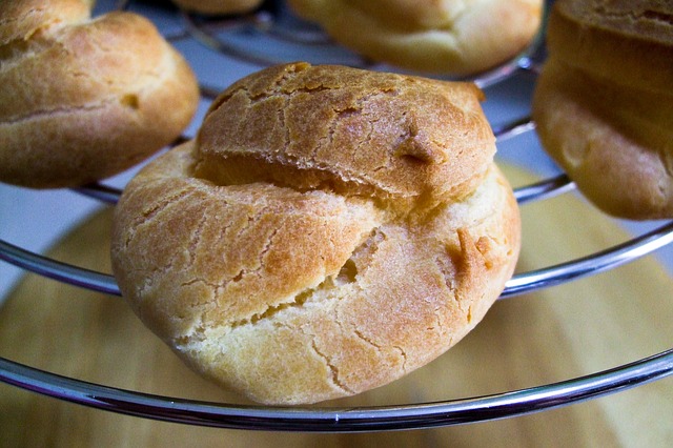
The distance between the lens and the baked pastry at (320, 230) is 5.9in.
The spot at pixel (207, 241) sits 5.9in from the camera.
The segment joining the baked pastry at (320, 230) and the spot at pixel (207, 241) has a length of 0.8in.
